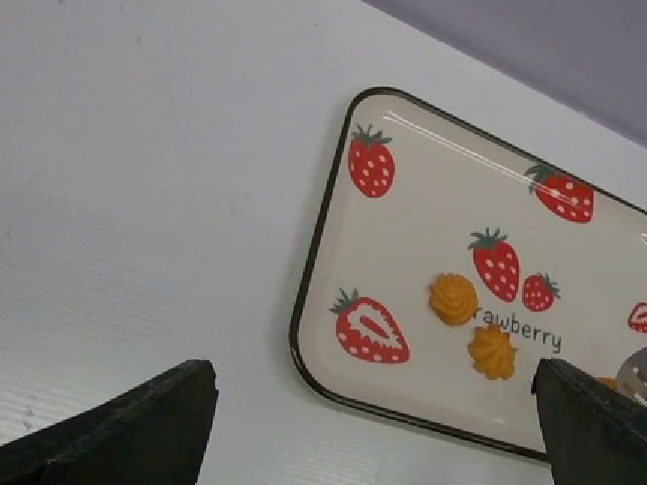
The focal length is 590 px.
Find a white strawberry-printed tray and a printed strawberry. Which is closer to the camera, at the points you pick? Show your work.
White strawberry-printed tray: at (464, 263), depth ≈ 47.5 cm
Printed strawberry: at (368, 331), depth ≈ 42.0 cm
Depths: 42.0 < 47.5
Answer: printed strawberry
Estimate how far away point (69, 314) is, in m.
0.343
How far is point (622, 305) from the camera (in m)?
0.537
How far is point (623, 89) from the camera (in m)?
0.578
